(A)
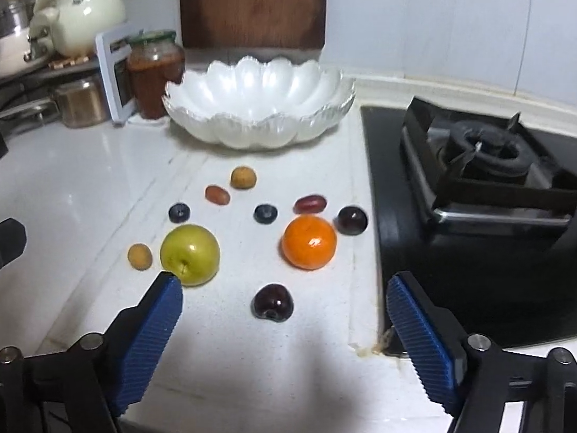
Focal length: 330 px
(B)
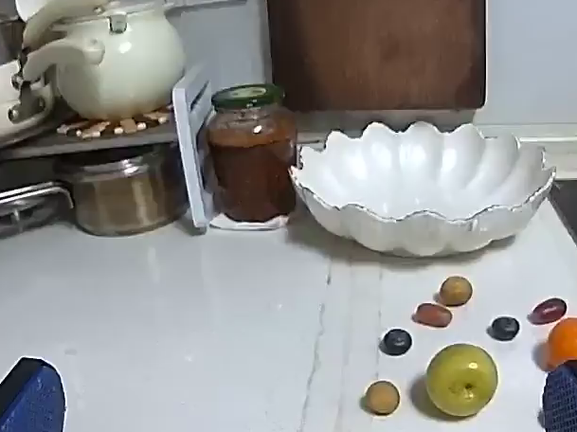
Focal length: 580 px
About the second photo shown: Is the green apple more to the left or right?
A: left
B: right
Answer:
B
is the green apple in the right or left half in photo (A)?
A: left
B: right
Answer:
A
